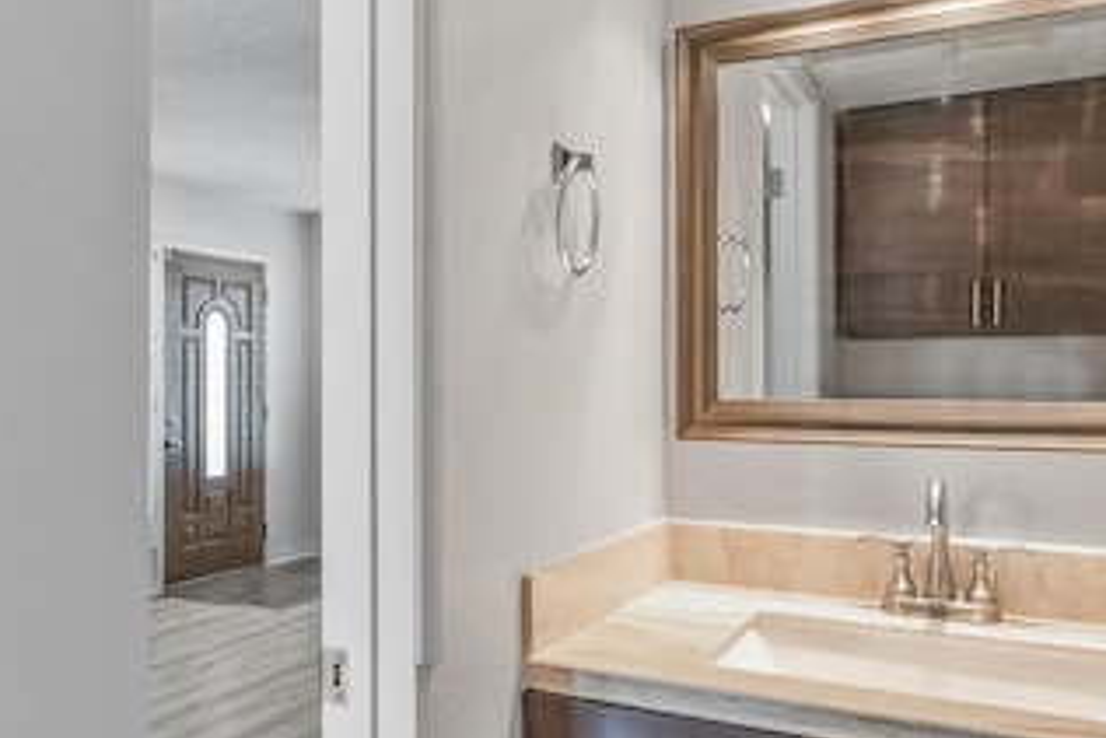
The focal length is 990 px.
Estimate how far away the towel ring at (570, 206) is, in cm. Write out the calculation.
Opposite edges: (574, 148), (578, 278)
Physical size ≈ 19.2 cm
Size in the image = sqrt((578 - 574)^2 + (278 - 148)^2) = 130 px
Distance from the camera = focal length * physical size / size in the image = 990 * 19.2 / 130 = 146.2 cm
